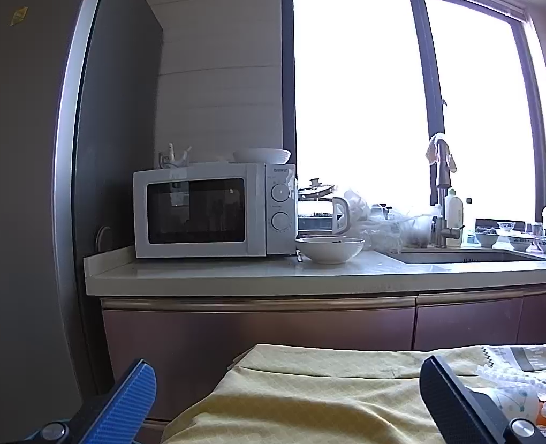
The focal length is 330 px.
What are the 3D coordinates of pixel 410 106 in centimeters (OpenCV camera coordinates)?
(61.8, -54.9, 135.7)

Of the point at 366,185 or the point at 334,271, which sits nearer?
the point at 334,271

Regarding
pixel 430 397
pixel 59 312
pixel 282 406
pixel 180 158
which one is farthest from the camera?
pixel 180 158

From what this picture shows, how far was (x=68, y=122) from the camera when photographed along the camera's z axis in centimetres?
62.5

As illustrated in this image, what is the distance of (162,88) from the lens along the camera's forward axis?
4.049ft

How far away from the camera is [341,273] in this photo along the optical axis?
2.274 feet

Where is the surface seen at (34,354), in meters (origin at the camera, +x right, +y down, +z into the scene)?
(-0.586, 0.294, 0.593)

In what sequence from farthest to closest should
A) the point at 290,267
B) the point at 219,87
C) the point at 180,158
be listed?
the point at 219,87
the point at 180,158
the point at 290,267

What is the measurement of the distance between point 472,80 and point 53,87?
175.0 centimetres

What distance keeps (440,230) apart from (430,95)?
664 millimetres

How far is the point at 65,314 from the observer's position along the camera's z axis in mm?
600

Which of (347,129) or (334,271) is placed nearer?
(334,271)

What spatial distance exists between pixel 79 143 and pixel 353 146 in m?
1.059

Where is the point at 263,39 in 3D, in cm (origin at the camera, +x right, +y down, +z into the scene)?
(-4.6, -77.6, 124.2)

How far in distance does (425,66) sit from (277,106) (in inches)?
30.45

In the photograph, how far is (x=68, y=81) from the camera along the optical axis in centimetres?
59.8

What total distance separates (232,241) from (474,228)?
1023 mm

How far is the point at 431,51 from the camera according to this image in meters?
1.335

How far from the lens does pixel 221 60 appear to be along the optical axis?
1.239 m

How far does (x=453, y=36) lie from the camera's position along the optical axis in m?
1.346

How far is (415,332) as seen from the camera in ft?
2.212

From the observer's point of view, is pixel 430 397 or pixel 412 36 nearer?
pixel 430 397

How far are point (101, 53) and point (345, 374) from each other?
0.941 m
